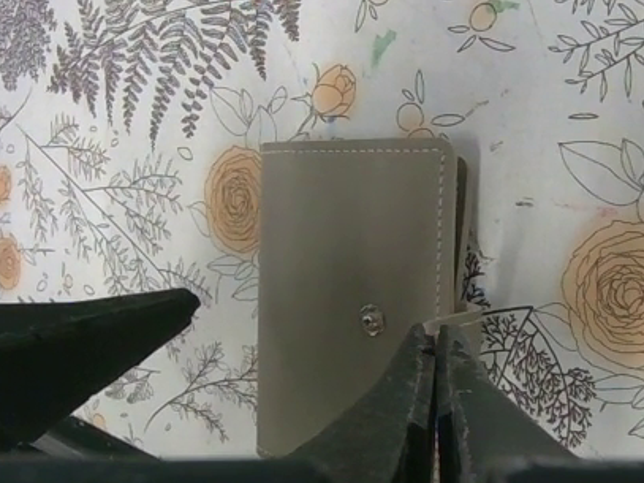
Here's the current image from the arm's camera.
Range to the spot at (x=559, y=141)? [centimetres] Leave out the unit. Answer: 17.6
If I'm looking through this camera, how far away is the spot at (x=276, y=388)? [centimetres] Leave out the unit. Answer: 22.9
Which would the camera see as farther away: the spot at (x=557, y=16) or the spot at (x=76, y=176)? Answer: spot at (x=76, y=176)
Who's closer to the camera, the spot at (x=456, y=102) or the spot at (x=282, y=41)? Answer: spot at (x=456, y=102)
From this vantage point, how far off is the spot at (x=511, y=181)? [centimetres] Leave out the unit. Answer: 18.6
